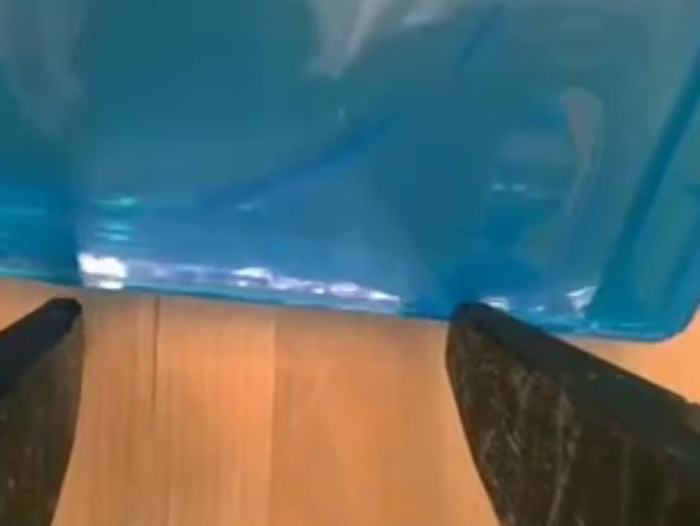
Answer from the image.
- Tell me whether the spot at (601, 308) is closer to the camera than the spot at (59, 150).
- no
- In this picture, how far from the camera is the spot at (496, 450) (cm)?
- 9.8 centimetres
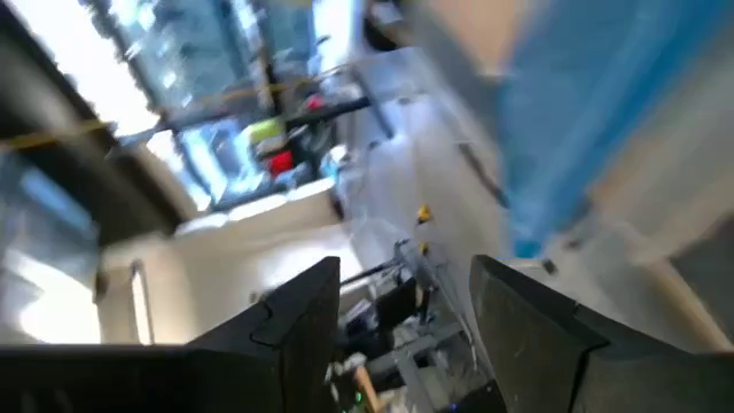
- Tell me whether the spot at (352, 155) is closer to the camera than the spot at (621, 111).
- no
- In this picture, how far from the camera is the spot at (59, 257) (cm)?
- 295.2 centimetres
